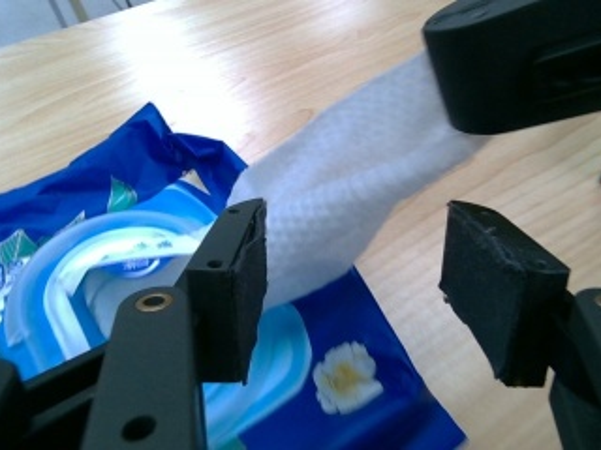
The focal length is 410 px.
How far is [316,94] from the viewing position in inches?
10.86

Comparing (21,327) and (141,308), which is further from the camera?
(21,327)

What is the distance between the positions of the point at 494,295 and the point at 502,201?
0.467ft

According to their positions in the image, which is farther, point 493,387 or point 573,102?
point 493,387

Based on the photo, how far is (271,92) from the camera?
0.281m

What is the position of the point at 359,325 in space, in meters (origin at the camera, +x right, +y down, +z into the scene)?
(0.019, 0.032, 0.129)

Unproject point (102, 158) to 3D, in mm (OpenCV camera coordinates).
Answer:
(-97, -33, 204)

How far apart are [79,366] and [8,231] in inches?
6.02

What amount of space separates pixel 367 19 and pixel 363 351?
0.303 m

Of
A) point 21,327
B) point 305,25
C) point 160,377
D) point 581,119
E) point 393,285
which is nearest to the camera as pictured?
point 160,377

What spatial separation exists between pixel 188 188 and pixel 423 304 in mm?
117

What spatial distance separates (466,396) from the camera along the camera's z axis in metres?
0.148

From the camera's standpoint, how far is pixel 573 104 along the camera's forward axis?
0.226 ft

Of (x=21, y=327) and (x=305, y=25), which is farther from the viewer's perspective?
(x=305, y=25)

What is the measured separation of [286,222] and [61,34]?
371 mm

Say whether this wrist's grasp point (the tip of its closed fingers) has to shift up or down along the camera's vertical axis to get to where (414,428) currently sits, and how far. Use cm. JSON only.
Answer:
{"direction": "down", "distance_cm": 5.5}

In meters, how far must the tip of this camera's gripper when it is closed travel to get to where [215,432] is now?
0.073

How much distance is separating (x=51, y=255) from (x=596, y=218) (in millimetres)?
241

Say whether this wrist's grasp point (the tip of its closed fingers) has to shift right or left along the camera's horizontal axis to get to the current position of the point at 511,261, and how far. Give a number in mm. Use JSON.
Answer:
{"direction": "right", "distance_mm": 25}

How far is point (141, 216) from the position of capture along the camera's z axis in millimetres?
175

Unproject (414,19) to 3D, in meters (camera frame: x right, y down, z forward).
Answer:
(0.094, -0.169, 0.331)

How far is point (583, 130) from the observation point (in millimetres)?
230

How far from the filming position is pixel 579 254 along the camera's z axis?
0.590 feet

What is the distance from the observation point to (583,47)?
0.207 feet

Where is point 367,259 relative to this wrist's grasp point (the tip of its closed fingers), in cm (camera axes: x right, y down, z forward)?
(1.7, 1.4, 7.8)

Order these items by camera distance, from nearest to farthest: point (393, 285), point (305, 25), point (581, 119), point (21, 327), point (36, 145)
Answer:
point (21, 327)
point (393, 285)
point (581, 119)
point (36, 145)
point (305, 25)

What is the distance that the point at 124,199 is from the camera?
8.09 inches
